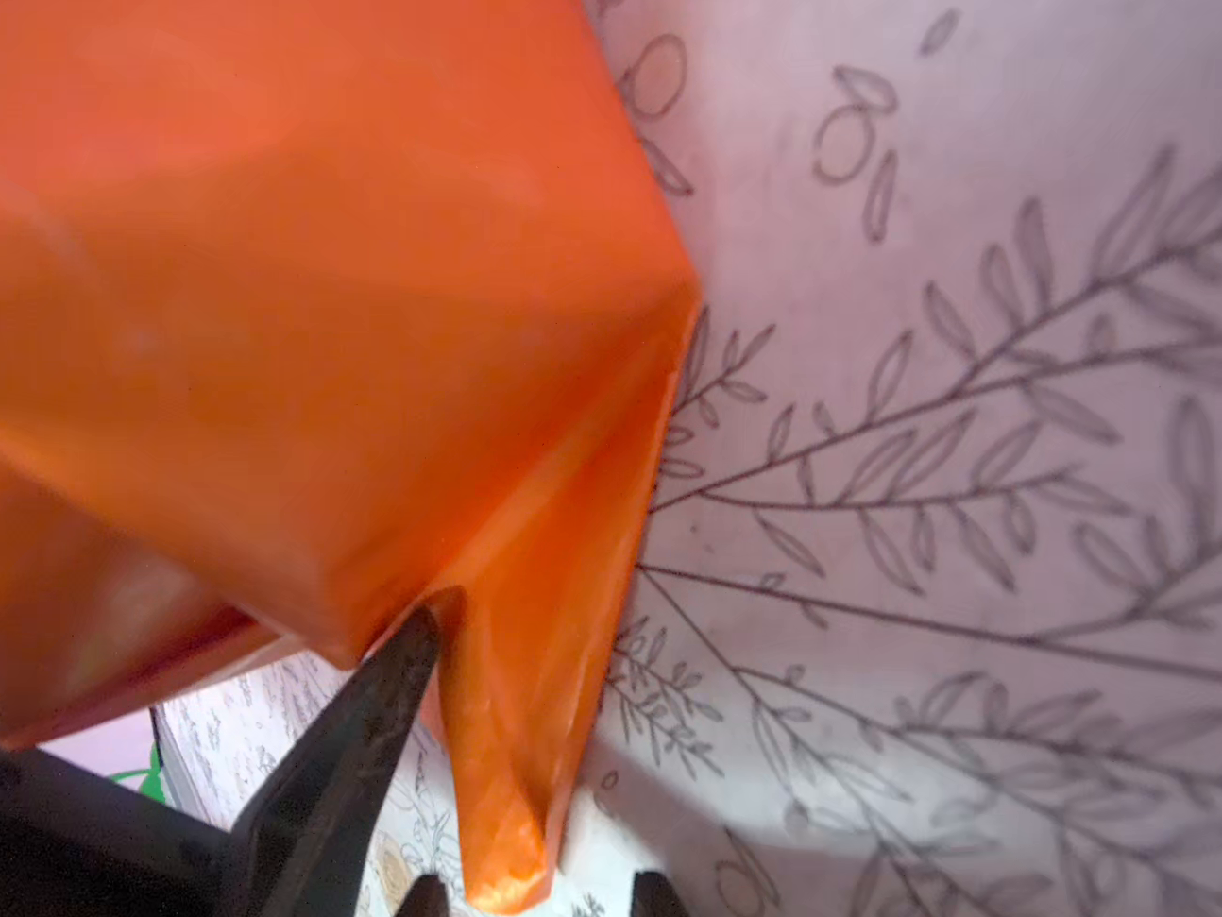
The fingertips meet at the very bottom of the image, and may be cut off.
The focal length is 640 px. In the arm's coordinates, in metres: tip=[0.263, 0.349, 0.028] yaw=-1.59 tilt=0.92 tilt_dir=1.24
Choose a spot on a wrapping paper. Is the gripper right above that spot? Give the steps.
Wrapping paper: at (1026, 747)
Where the gripper would land: (622, 868)
Offset right in the image ≈ 0.050 m
Offset up in the image ≈ 0.041 m
Image right, in the arm's axes = (cos(yaw), sin(yaw)) = (cos(-1.59), sin(-1.59)) = (-0.019, -1.000)
Image up, in the arm's axes = (-sin(yaw), cos(yaw)) = (1.000, -0.019)
Move = offset right × image right + offset up × image up = 0.050 × (-0.019, -1.000) + 0.041 × (1.000, -0.019) = (0.040, -0.051) m
Target = tip + move = (0.263, 0.349) + (0.040, -0.051) = (0.303, 0.298) m
Length of the move = √(0.040² + (-0.051)²) = 0.065 m
Lined up (within 0.02 m)? 0.065 ≥ 0.02, so no
